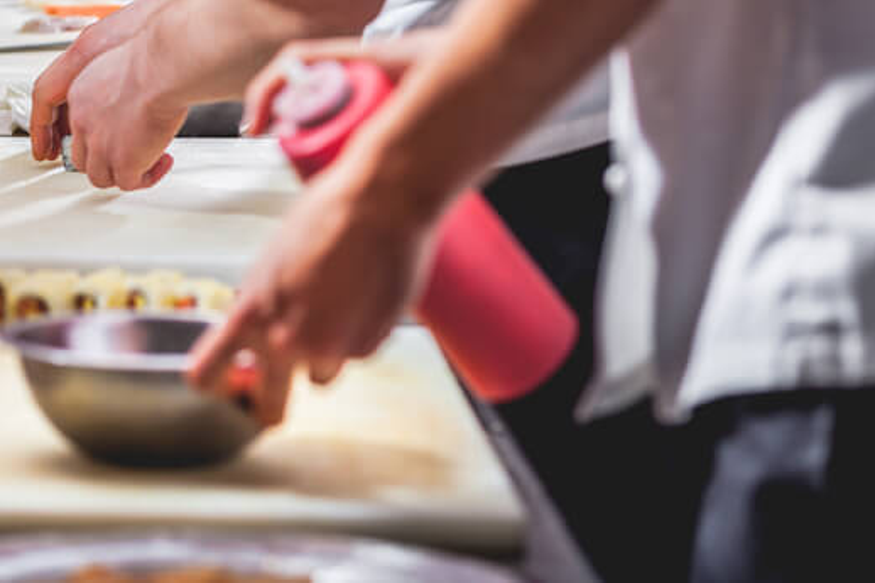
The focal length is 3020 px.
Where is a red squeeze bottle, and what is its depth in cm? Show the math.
Position in the image: (465, 261)
Edge pixels: (303, 71), (549, 375)
Size in pixels = sqrt((549 - 303)^2 + (375 - 71)^2) = 391 px
Physical size ≈ 23.5 cm
Distance = focal length * physical size / size in pixels = 3020 * 23.5 / 391 = 181.5 cm
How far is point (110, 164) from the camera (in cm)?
237.9
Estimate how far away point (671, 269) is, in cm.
177.2
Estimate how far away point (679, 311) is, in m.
1.772
